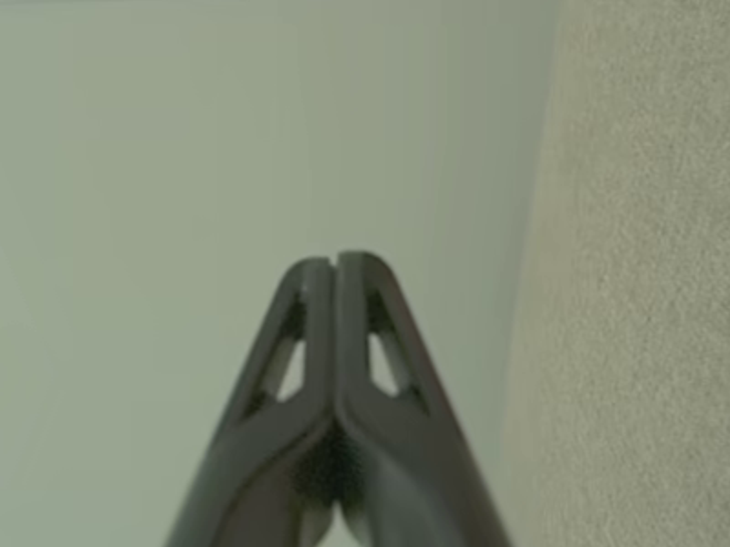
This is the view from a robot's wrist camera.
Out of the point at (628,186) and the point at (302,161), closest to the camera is the point at (628,186).
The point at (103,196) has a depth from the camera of 74 cm.
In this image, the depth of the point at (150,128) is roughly 72 cm.
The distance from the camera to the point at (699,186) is 25 cm.
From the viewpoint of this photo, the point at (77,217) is 75 cm away.
